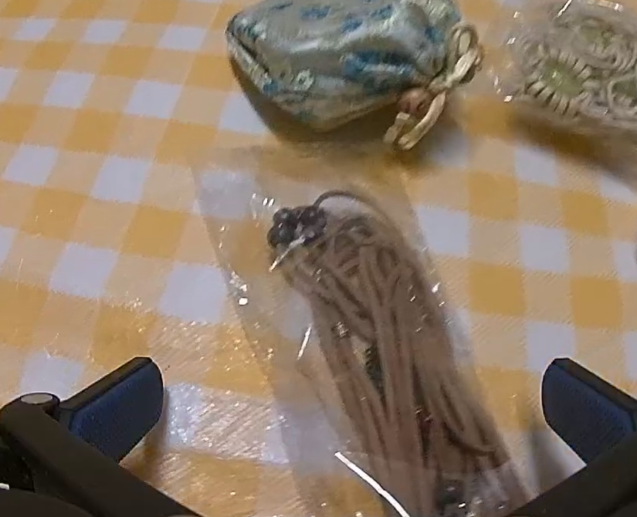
| pixel (602, 484) range from camera | 6.9 centimeters |
| pixel (518, 144) depth | 22.0 centimeters |
| farther from viewpoint pixel (331, 140) vs pixel (345, 278) | pixel (331, 140) |
| true distance pixel (345, 278) to pixel (518, 144) | 10.0 centimeters |
| camera-nearest of pixel (361, 492) and pixel (126, 479) | pixel (126, 479) |
| pixel (493, 492) z-depth | 13.9 centimeters |
